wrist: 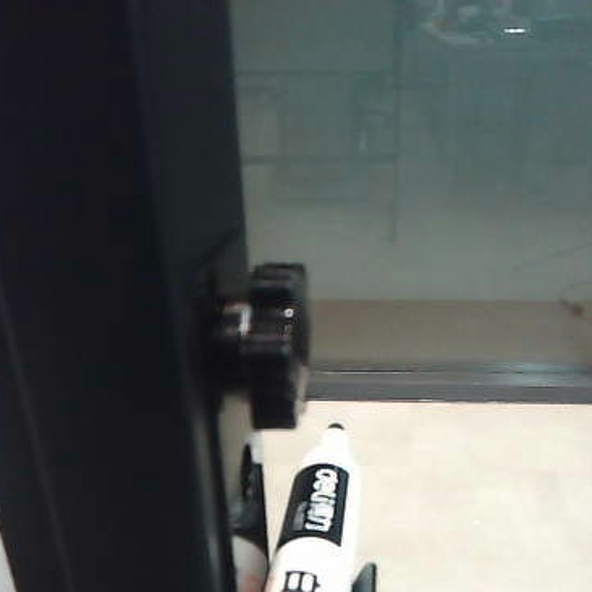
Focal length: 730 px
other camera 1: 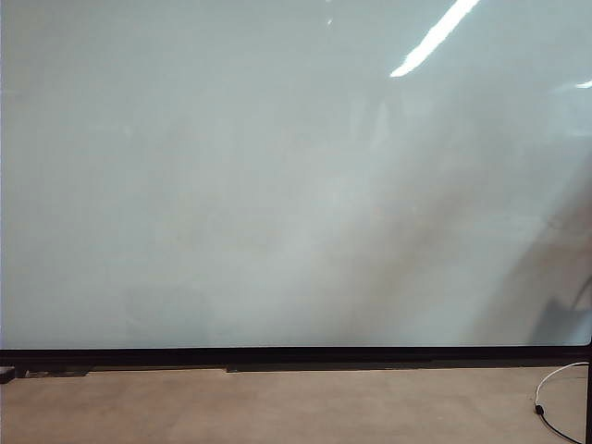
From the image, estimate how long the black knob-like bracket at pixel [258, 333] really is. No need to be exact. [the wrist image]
2 centimeters
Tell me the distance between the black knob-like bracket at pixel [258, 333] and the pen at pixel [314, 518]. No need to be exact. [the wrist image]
6 centimeters
